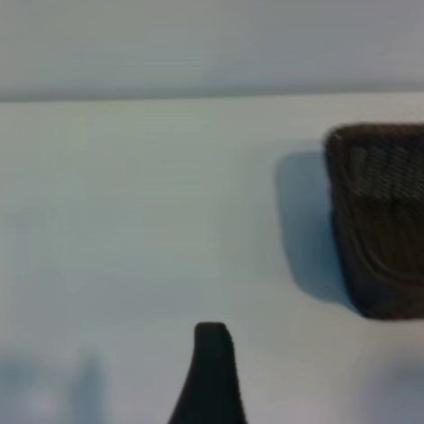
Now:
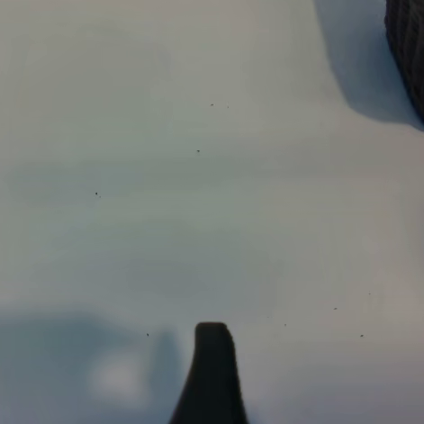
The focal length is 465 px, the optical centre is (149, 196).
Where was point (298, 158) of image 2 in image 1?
[252, 327]
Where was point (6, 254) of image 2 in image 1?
[18, 396]
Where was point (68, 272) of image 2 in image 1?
[66, 416]
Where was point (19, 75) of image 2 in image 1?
[39, 233]
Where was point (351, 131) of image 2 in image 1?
[295, 306]
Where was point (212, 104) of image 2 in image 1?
[189, 273]
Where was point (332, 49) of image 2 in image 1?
[286, 230]
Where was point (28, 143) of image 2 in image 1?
[42, 296]
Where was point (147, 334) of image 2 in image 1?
out of view
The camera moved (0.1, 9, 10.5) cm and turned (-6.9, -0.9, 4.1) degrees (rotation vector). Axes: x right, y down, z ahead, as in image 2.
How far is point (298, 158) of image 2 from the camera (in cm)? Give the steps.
Same point in image 1: (252, 327)
Lens distortion: small
Corrected for the turn = (252, 327) rotated by (6.9, 0.9, -4.1) degrees = (264, 261)
Shift in y = 261 - 158 = 103 px
Pixels from centre = 261 - 196 = 65 px
Depth = (focal length * move down - pixels from centre * move ahead) / shift = (465 * 9 - 65 * 10.5) / 103 = (4185 - 682.5) / 103 = 3502.5 / 103 = 34.0 cm
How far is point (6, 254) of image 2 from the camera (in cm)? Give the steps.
Same point in image 1: (18, 396)
Lens distortion: small
Corrected for the turn = (18, 396) rotated by (6.9, 0.9, -4.1) degrees = (43, 340)
Shift in y = 340 - 254 = 86 px
Pixels from centre = 340 - 196 = 144 px
Depth = (focal length * move down - pixels from centre * move ahead) / shift = (465 * 9 - 144 * 10.5) / 86 = (4185 - 1512) / 86 = 2673 / 86 = 31.1 cm
